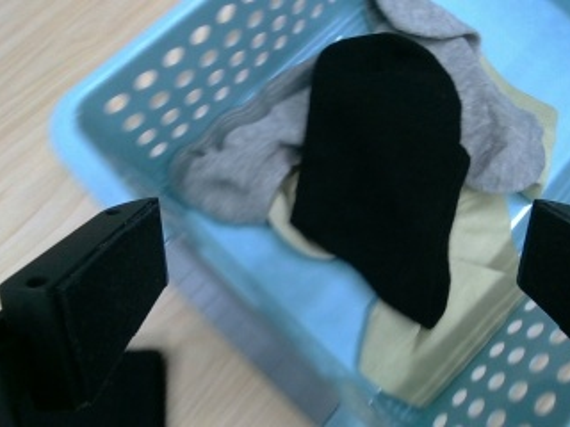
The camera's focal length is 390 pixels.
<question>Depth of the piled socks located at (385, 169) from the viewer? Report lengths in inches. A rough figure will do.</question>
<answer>The estimated depth of the piled socks located at (385, 169) from the camera is 7 inches.</answer>
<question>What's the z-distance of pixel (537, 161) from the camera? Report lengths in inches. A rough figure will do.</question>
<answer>Pixel (537, 161) sits 8 inches from the camera.</answer>
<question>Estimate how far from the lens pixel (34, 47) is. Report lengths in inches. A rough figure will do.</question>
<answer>Relative to the camera, pixel (34, 47) sits at a depth of 10 inches.</answer>
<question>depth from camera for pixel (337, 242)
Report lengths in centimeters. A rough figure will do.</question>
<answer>From the lens, pixel (337, 242) is about 20 centimeters away.</answer>
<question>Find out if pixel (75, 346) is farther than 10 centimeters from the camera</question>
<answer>no</answer>
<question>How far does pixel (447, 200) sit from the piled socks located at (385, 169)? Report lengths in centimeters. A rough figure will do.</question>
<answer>The piled socks located at (385, 169) and pixel (447, 200) are 4 centimeters apart.</answer>
